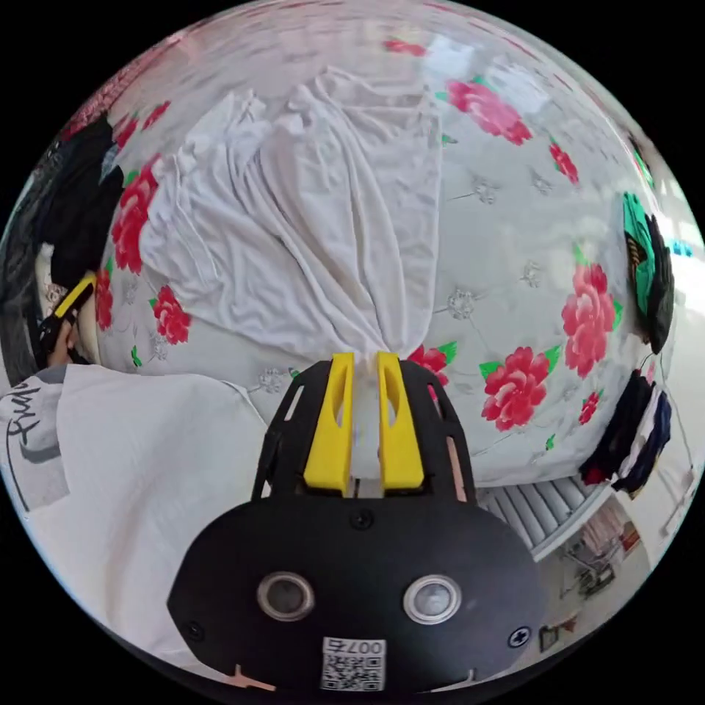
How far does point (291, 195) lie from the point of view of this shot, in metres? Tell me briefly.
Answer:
Somewhere near 0.129 m.
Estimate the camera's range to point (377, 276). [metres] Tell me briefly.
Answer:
Roughly 0.153 m from the viewpoint.
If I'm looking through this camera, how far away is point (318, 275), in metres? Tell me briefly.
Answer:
0.156 m.
